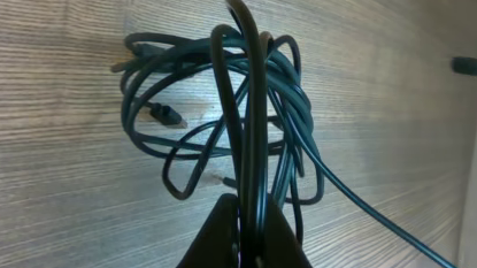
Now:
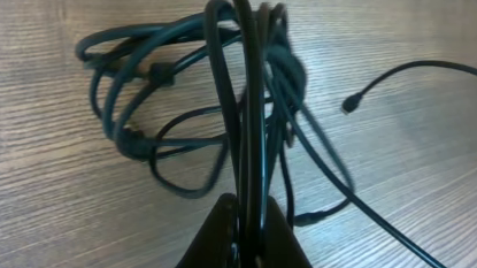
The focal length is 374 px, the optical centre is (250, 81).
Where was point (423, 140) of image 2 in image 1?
[362, 165]
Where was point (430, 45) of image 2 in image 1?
[380, 87]
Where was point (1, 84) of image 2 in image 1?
[73, 49]
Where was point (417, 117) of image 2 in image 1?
[361, 145]
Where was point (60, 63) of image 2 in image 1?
[120, 41]
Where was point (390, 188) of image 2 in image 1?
[331, 200]
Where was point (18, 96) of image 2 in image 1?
[84, 61]
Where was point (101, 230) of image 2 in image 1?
[120, 191]
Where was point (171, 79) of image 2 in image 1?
[197, 74]
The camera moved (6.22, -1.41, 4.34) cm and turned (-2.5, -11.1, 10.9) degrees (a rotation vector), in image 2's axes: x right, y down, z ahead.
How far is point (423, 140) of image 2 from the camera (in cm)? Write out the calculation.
Match in image 1: (362, 165)
Lens distortion: small
Without the rotation = (362, 165) rotated by (2.5, 11.1, -10.9) degrees = (459, 123)
Parallax in x = 459 - 423 = 36 px
Pixels from centre = 459 - 250 = 209 px
Depth = (focal length · move right - pixels from centre · move ahead) / parallax = (374 · 6.22 - 209 · 4.34) / 36 = (2326.28 - 907.06) / 36 = 1419.22 / 36 = 39.4 cm
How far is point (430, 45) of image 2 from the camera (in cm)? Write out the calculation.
Match in image 1: (380, 87)
Lens distortion: small
Without the rotation = (380, 87) rotated by (2.5, 11.1, -10.9) degrees = (465, 36)
Parallax in x = 465 - 430 = 35 px
Pixels from centre = 465 - 250 = 215 px
Depth = (focal length · move right - pixels from centre · move ahead) / parallax = (374 · 6.22 - 215 · 4.34) / 35 = (2326.28 - 933.1) / 35 = 1393.18 / 35 = 39.8 cm
